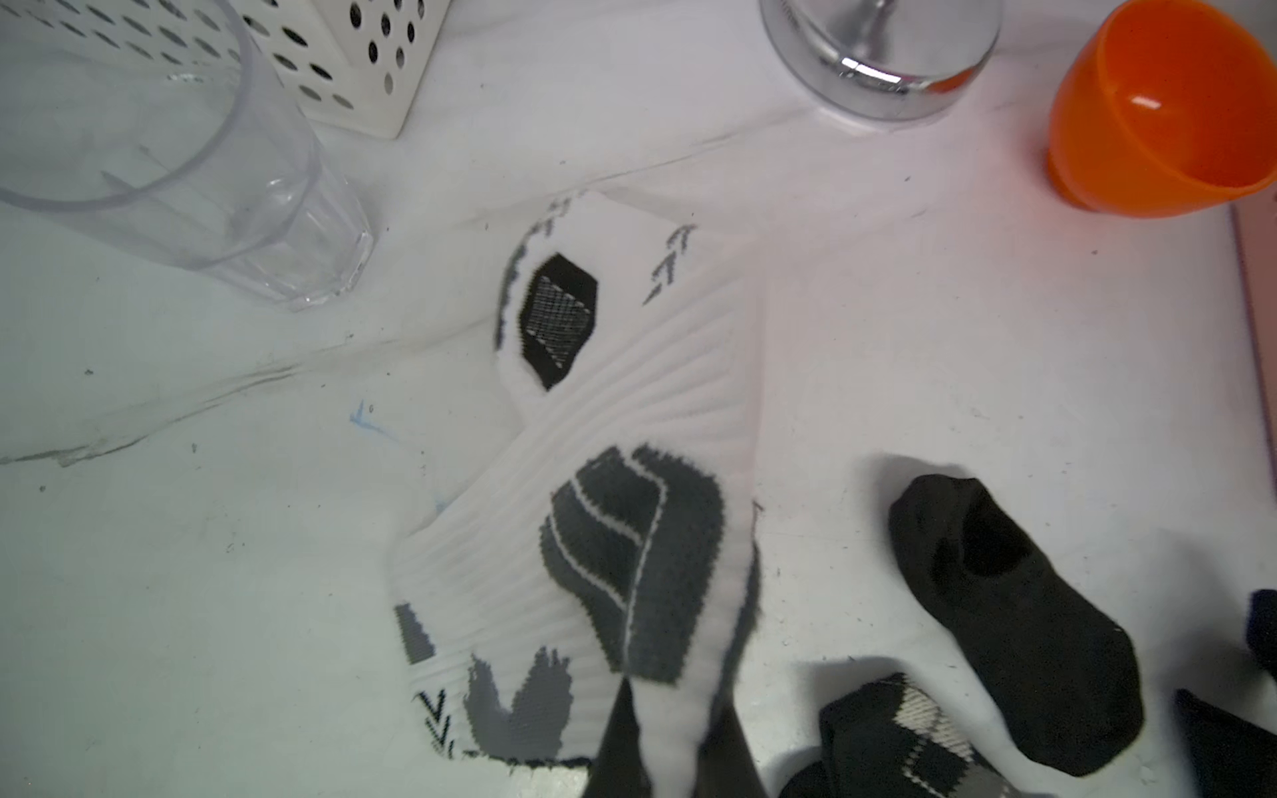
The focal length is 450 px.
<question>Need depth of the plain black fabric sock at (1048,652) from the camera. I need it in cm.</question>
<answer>Approximately 20.9 centimetres.</answer>
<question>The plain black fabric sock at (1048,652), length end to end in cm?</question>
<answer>Approximately 15.0 centimetres.</answer>
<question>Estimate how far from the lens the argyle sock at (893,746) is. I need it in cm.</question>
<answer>Approximately 18.7 centimetres.</answer>
